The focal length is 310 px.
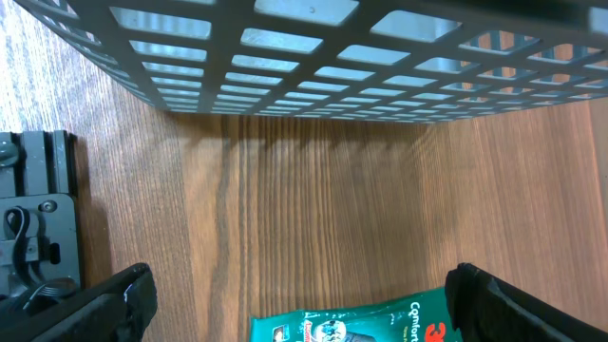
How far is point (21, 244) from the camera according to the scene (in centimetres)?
22.1

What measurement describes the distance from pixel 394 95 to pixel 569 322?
0.155 meters

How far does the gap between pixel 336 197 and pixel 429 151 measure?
0.145 m

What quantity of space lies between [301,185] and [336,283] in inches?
4.49

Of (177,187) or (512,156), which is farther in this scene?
(512,156)

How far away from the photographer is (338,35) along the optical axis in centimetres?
10.7

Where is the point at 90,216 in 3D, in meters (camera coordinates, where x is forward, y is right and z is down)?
(0.262, -0.183, 0.038)

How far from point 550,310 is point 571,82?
0.552 ft

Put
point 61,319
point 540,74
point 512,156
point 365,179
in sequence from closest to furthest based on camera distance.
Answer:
point 61,319 < point 540,74 < point 365,179 < point 512,156

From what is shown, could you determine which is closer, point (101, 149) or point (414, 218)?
point (101, 149)

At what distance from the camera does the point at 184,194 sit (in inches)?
11.37

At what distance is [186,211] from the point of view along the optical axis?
0.288 meters

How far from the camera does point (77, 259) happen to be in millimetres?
230

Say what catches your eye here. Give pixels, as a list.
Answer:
- grey mesh basket (284, 57)

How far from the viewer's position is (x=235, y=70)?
0.143 metres

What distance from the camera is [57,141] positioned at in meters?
0.243

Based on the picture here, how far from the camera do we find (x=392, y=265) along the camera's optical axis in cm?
36.3

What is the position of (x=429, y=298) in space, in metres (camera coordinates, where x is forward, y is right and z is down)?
(0.357, 0.146, 0.148)
